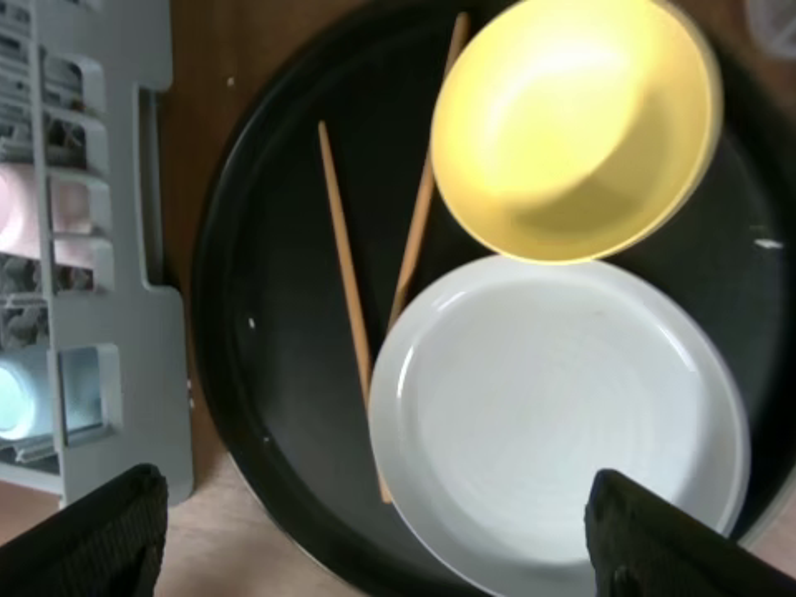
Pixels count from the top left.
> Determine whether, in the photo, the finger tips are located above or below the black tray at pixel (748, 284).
In the photo, the finger tips are below the black tray at pixel (748, 284).
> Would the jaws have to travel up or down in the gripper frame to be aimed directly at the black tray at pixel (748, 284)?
Move down.
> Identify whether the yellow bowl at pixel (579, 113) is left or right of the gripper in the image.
Right, I think.
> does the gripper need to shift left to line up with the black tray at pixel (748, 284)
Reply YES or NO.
NO
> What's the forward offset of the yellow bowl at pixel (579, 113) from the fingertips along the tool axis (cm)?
21.4 cm along the approach axis.
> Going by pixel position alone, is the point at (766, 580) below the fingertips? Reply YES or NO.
YES.
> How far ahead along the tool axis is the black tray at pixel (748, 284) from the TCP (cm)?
The black tray at pixel (748, 284): 15.5 cm.
